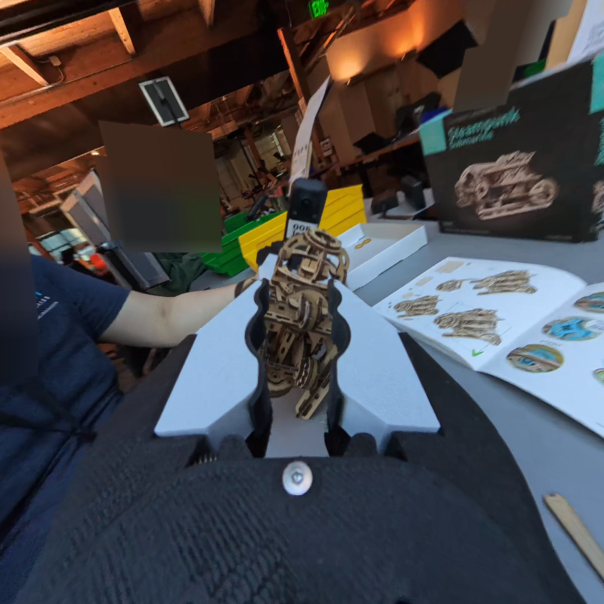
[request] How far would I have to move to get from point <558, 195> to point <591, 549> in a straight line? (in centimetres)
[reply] Approximately 31.6 cm.
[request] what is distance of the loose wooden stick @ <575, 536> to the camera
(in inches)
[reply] It's about 4.8 in away.
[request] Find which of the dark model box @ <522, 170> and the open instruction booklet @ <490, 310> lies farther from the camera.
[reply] The dark model box, I'd say.
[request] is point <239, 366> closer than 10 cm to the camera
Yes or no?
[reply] yes
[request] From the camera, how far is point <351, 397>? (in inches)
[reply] The depth is 2.8 in.
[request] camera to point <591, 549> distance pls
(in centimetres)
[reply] Looks like 11.7 cm.
